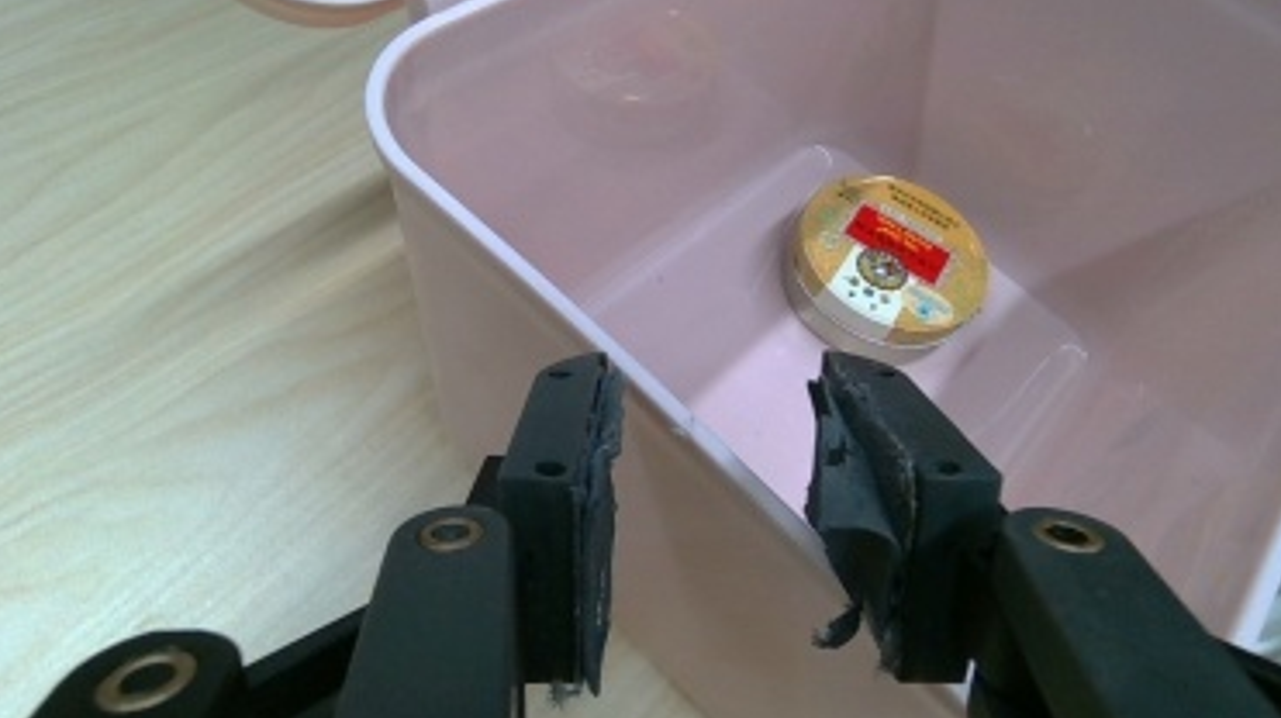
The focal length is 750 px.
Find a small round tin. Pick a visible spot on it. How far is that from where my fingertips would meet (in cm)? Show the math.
Where the fingertips would meet: at (716, 429), depth ≈ 11.4 cm
Small round tin: at (889, 260), depth ≈ 26.4 cm
Forward = object depth - fingertip depth = 26.4 - 11.4 = 15.0 cm
Right of the fingertips ≈ 7.4 cm
Down from the fingertips ≈ -5.0 cm
Distance = sqrt(forward^2 + right^2 + down^2) = sqrt(15.0^2 + 7.4^2 + (-5.0)^2) = 17.5 cm
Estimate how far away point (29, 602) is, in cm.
19.1
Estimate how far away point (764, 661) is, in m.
0.14
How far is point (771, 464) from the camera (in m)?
0.24
